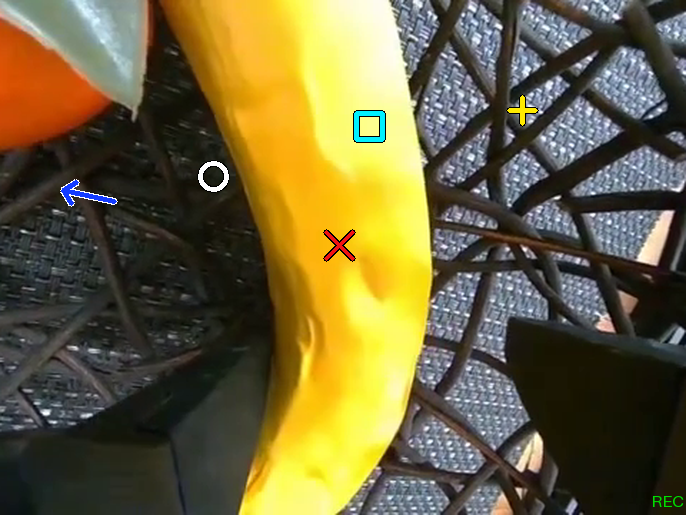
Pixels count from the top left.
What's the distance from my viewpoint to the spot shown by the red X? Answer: The spot shown by the red X sits about 0.08 m away.
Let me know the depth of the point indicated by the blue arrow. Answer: That's 0.10 m.
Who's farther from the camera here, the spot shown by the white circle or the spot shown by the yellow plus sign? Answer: The spot shown by the yellow plus sign, I'd say.
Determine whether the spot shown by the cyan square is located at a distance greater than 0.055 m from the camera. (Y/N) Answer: Y
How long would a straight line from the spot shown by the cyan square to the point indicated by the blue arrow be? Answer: Roughly 0.07 m.
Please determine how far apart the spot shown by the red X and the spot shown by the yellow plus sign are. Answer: About 0.10 m apart.
